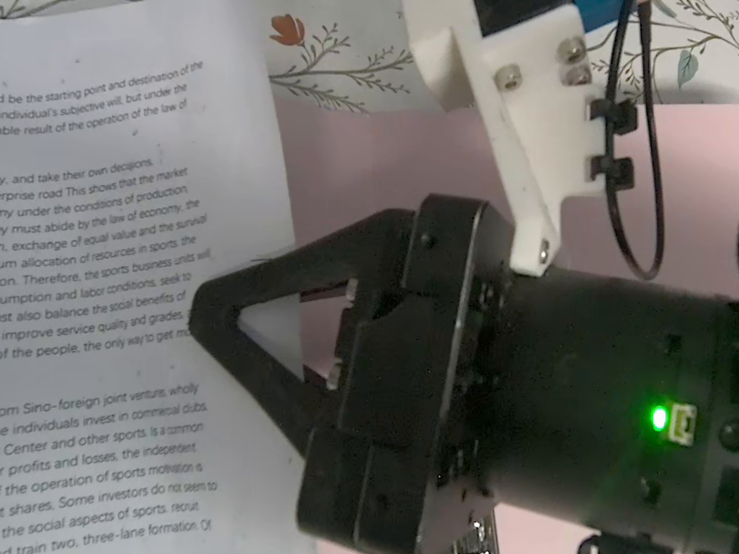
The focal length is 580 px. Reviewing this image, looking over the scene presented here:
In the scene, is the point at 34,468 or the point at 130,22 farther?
the point at 130,22

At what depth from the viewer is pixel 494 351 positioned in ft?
0.415

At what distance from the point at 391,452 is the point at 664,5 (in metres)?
0.356

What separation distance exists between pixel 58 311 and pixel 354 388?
0.463ft

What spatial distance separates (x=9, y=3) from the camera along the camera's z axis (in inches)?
9.86

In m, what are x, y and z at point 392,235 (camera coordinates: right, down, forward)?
(0.007, -0.010, 0.144)

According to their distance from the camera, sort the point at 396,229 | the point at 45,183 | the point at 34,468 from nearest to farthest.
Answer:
the point at 396,229
the point at 34,468
the point at 45,183

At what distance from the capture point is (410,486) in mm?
107

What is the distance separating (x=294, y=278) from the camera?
169 millimetres

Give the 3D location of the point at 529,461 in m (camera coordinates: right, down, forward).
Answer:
(0.035, 0.037, 0.122)

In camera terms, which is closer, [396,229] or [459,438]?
[459,438]

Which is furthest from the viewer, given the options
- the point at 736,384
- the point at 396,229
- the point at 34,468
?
the point at 34,468

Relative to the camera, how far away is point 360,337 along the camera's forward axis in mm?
118

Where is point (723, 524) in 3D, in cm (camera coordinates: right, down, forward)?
(7.0, 4.5, 10.4)

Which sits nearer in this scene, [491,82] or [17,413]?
[491,82]

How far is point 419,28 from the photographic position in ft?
0.506

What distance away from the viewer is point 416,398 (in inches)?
4.31

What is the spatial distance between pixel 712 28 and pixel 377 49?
238 mm

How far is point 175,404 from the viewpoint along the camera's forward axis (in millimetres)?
211

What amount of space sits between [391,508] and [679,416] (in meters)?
0.058

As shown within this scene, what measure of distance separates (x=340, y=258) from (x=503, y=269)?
0.047 m

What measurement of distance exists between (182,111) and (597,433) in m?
0.181

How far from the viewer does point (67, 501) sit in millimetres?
203
